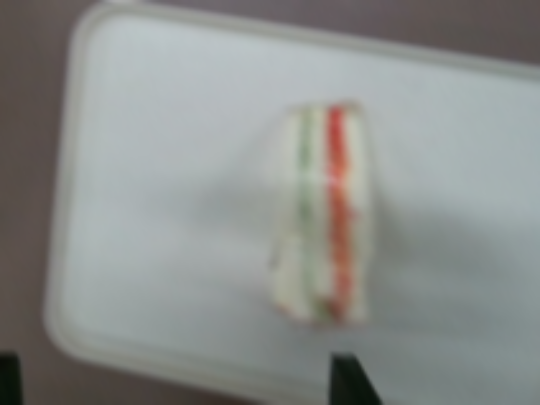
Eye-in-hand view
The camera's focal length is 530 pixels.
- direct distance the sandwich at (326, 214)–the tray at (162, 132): 0.13 meters.
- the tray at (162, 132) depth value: 0.36 meters.
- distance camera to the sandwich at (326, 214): 0.34 meters.
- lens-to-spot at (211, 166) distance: 0.37 meters.
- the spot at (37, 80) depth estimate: 0.36 meters.
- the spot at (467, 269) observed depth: 0.37 meters.
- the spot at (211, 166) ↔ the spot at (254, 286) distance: 0.09 meters.
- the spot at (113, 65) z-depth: 0.35 meters.
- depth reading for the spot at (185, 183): 0.37 meters.
